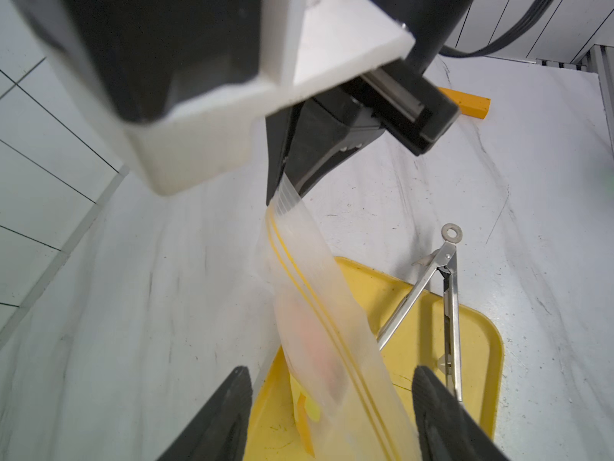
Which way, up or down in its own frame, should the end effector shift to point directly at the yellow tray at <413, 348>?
down

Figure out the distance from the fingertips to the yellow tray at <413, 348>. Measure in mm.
222

